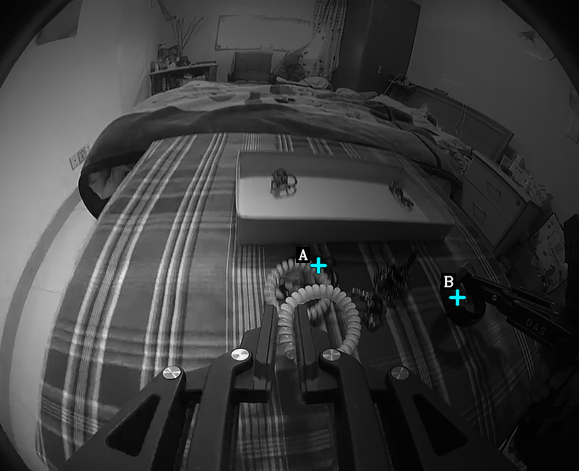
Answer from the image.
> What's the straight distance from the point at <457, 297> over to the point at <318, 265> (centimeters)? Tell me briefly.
About 17.1 centimeters apart.
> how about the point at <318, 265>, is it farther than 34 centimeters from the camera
no
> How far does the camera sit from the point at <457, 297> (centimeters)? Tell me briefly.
Approximately 19.7 centimeters.
